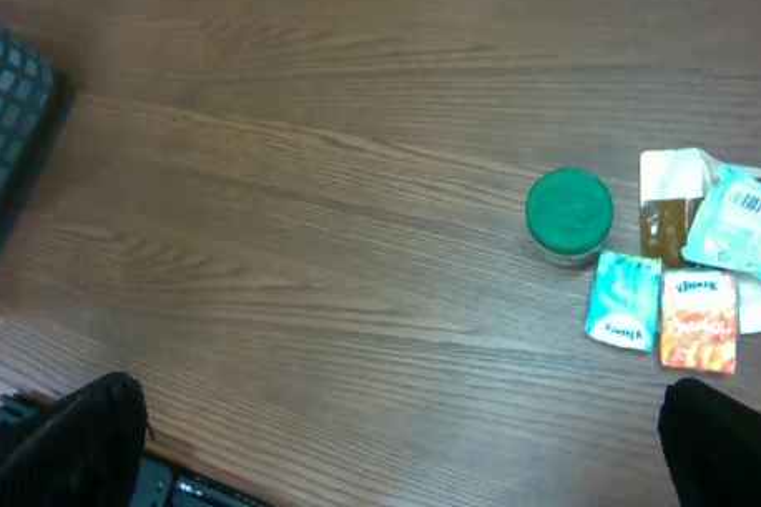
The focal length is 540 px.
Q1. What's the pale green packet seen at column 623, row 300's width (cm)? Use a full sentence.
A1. The span of the pale green packet seen at column 623, row 300 from edge to edge is 5.2 centimetres.

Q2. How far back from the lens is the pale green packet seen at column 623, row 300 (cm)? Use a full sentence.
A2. Seen from the camera, the pale green packet seen at column 623, row 300 lies at a depth of 43.2 centimetres.

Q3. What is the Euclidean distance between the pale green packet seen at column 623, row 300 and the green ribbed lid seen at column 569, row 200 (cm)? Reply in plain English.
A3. Straight-line distance, the pale green packet seen at column 623, row 300 to the green ribbed lid seen at column 569, row 200: 9.6 centimetres.

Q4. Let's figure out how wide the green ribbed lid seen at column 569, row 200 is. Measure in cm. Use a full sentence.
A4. The breadth of the green ribbed lid seen at column 569, row 200 is about 6.2 centimetres.

